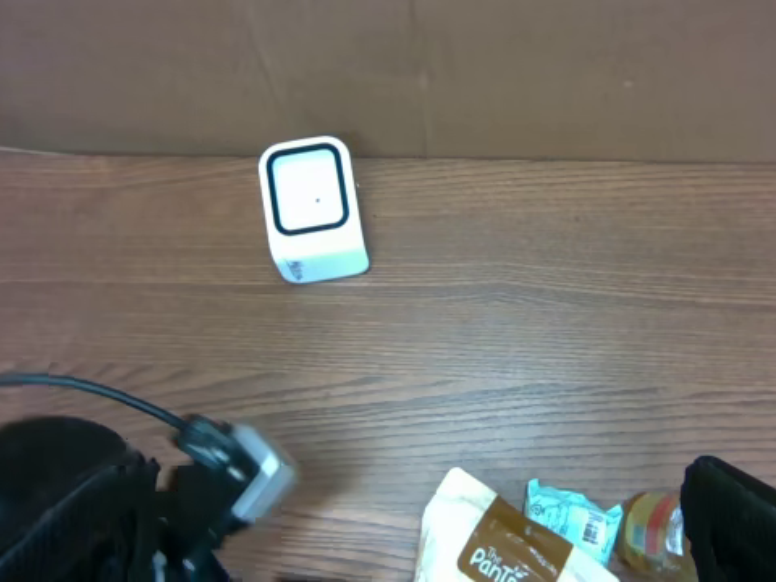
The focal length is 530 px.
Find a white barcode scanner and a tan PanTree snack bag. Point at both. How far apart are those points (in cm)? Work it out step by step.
White barcode scanner: at (309, 193), depth ≈ 50.1 cm
Tan PanTree snack bag: at (485, 544), depth ≈ 40.1 cm
Offset in the image plane ≈ 32.8 cm
Depth offset = 50.1 - 40.1 = 10.0 cm
Distance = √(offset in the image plane² + depth offset²) = √(32.8² + 10.0²) = 34.3 cm
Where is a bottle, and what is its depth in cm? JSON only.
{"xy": [653, 548], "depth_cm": 36.1}
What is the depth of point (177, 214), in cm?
59.3
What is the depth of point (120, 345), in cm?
53.5
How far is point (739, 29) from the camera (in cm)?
42.2
